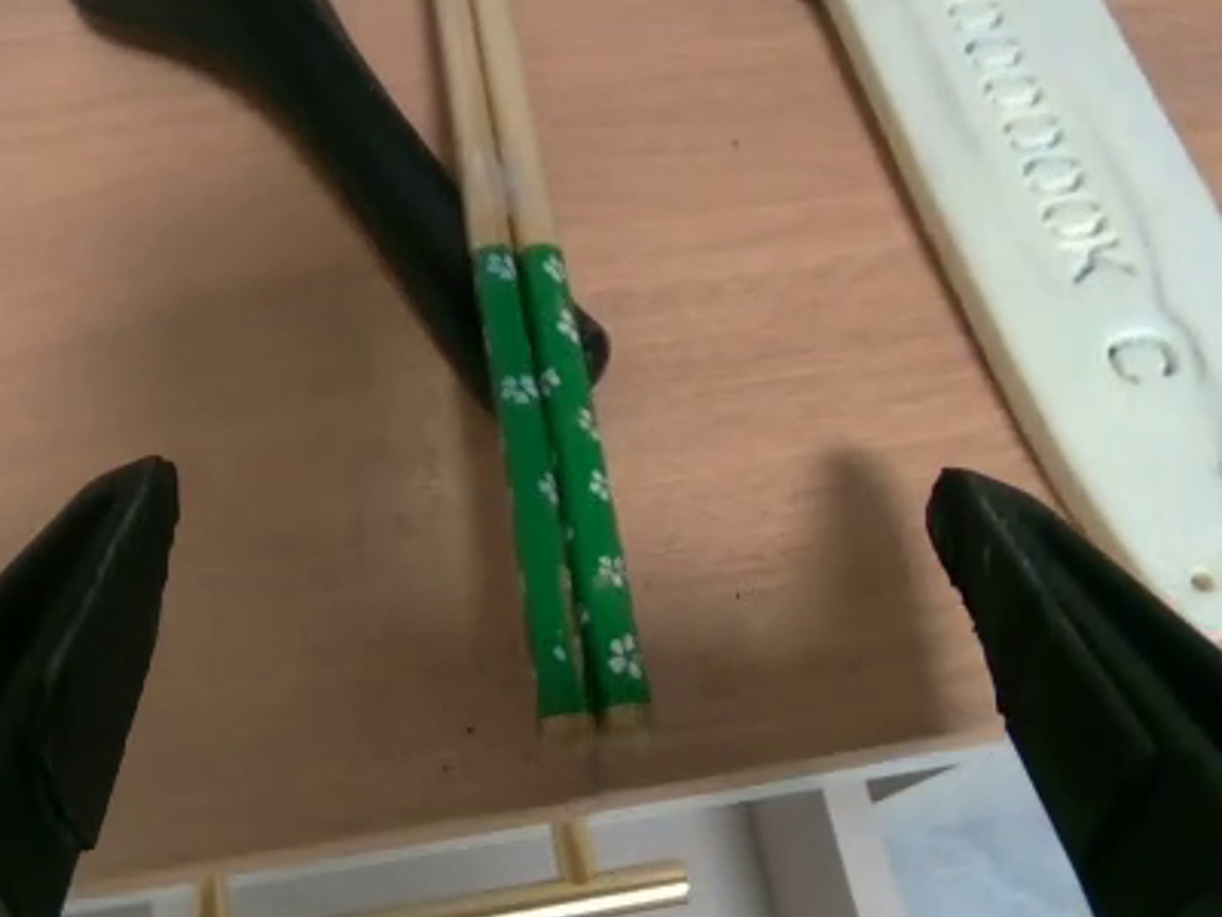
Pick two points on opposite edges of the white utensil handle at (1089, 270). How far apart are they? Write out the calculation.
Real size ≈ 4.4 cm
Endpoints: (972, 329), (1215, 208)
Apparent size = √((1215 − 972)² + (329 − 208)²) = 271 px
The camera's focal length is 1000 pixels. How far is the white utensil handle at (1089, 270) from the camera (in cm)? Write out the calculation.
Depth = focal length × real size ÷ apparent size = 1000 × 4.4 ÷ 271 = 16.2 cm
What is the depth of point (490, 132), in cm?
17.2
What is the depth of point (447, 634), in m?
0.141
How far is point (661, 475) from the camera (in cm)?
14.9
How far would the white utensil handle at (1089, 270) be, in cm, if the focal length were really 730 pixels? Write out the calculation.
Depth = focal length × real size ÷ apparent size = 730 × 4.4 ÷ 271 = 11.9 cm
